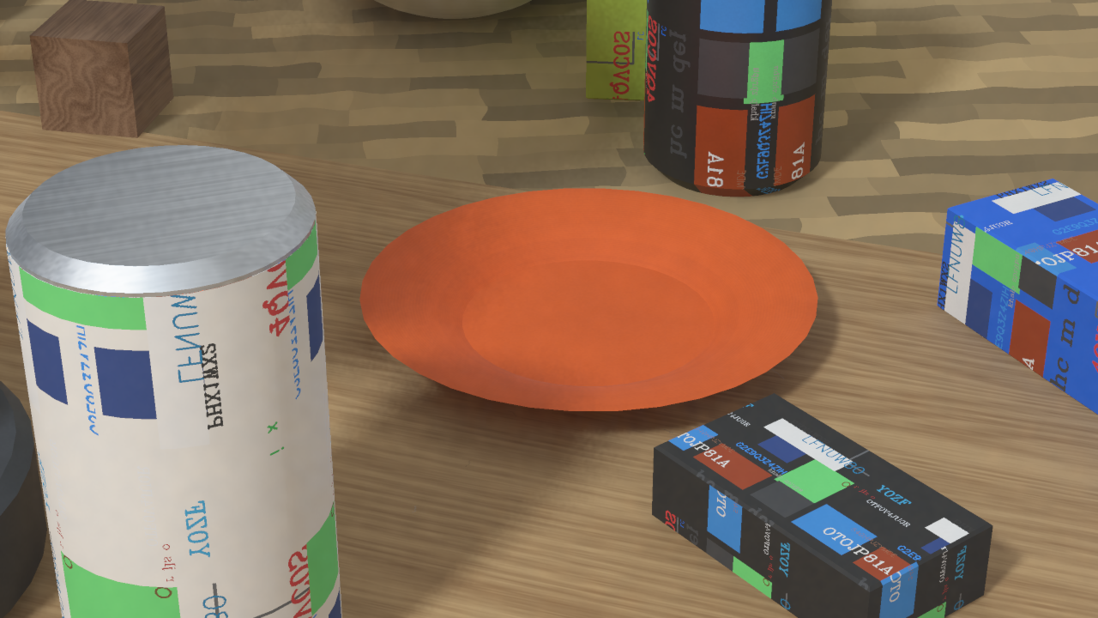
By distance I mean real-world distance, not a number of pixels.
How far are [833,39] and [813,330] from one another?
244mm

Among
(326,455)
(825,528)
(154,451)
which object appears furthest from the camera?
(825,528)

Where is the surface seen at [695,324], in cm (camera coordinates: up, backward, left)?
(-0.5, -62.4, -4.5)

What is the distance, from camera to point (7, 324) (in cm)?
63.2

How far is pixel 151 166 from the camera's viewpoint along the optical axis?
1.476ft

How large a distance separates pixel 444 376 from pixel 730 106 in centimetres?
16.9

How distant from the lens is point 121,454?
0.428m

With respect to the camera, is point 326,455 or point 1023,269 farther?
point 1023,269

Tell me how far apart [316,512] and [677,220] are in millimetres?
240

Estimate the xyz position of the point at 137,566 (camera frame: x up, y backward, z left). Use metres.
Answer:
(-0.056, -0.442, 0.090)

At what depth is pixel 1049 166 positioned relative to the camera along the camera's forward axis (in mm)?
732

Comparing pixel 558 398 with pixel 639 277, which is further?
pixel 639 277

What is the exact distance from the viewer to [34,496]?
0.513 metres

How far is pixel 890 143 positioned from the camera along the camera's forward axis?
2.459 feet

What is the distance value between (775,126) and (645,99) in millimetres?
51

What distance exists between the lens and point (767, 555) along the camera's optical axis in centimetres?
50.6

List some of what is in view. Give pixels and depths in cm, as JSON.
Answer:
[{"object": "cube", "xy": [102, 68], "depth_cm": 74.1}, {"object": "box", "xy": [818, 518], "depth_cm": 50.2}]

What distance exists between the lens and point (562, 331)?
2.035ft
